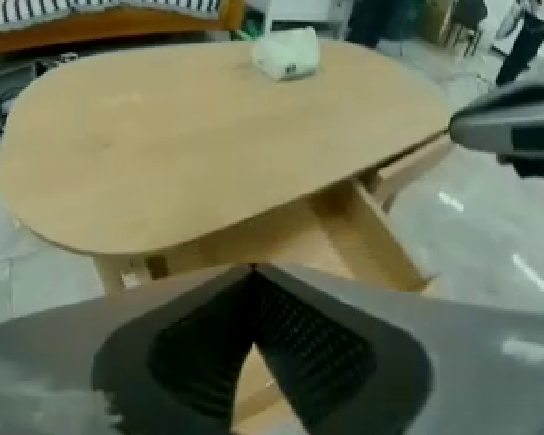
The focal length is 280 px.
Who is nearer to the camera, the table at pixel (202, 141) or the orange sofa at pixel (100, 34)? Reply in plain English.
The table is closest.
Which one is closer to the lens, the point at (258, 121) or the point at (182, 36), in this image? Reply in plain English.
The nearer one is the point at (258, 121).
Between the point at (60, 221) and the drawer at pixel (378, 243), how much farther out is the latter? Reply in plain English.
Depth difference is 170 millimetres.
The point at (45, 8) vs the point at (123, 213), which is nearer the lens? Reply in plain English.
It looks like the point at (123, 213) is nearer.
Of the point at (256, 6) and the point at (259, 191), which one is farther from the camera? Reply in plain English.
The point at (256, 6) is the farther one.
